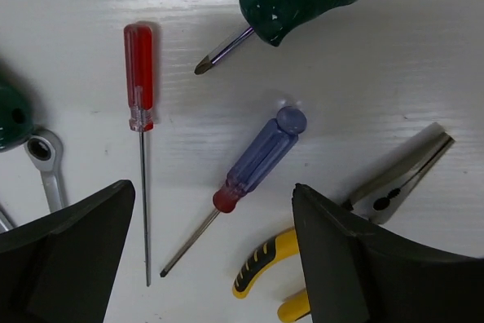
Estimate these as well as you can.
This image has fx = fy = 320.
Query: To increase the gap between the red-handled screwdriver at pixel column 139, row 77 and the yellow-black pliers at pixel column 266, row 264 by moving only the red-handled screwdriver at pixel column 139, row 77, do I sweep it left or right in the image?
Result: Left
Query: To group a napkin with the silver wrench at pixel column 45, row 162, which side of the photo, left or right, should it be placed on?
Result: Left
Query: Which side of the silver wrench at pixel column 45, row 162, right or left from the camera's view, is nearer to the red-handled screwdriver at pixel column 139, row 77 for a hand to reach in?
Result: Right
